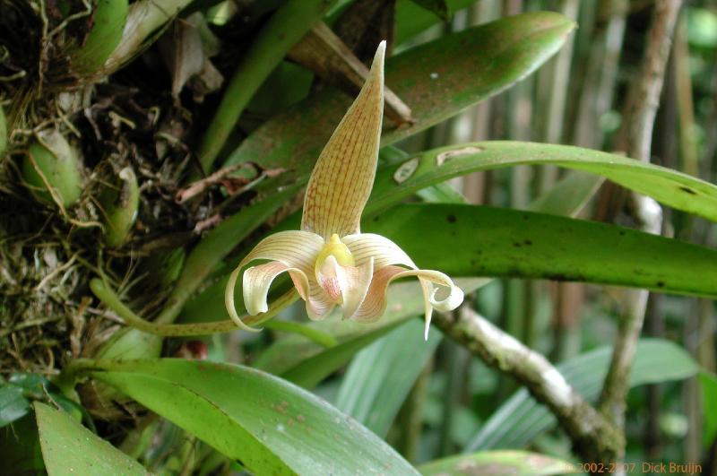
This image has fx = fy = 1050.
What size is the veined petal at 348,163 along its longest edge? Measure in centimetres. Round it. Number only.
Answer:
5
Given the thin branch at 537,383 and the curled white petal at 288,249, return the one farther from the camera.
Answer:
thin branch
which of the green leaf at 416,87 and the veined petal at 348,163 does the camera see from farther away
Answer:
green leaf
is the curled white petal at 288,249 thinner than 2 centimetres across
Answer:
yes
